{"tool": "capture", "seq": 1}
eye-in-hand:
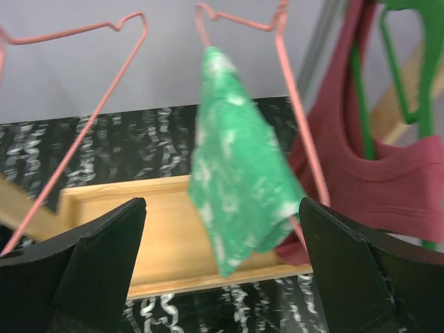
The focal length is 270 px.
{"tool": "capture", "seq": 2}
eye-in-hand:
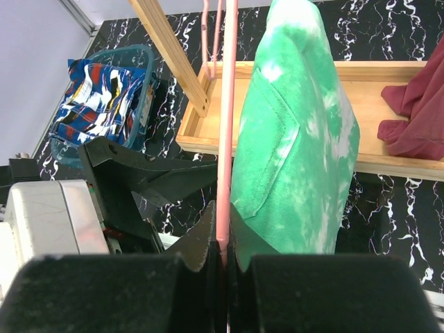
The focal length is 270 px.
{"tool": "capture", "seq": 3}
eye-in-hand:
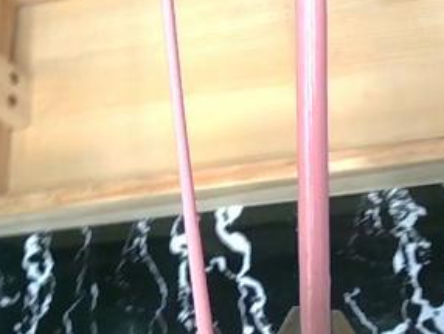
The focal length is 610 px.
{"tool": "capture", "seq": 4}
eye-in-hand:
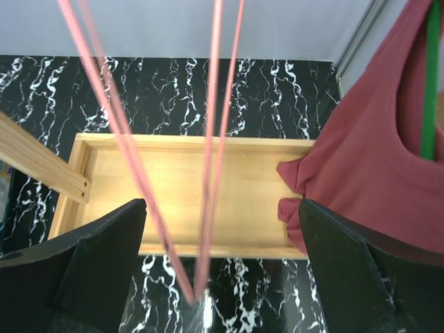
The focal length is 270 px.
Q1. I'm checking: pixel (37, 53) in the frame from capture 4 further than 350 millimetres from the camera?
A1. Yes

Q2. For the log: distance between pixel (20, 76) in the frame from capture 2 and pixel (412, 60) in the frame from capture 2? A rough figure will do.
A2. Roughly 1091 millimetres

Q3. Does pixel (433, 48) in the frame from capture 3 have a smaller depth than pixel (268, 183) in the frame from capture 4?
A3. Yes

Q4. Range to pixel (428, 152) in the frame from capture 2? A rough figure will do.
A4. Roughly 461 millimetres

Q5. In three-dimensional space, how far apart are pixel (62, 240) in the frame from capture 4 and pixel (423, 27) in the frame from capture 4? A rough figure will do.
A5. Roughly 359 millimetres

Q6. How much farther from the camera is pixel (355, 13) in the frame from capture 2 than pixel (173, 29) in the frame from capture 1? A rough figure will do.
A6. 109 millimetres

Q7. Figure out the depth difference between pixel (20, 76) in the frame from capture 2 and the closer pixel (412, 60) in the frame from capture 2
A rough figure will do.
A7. Roughly 234 millimetres

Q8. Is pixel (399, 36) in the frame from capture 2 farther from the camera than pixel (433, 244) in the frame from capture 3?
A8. Yes

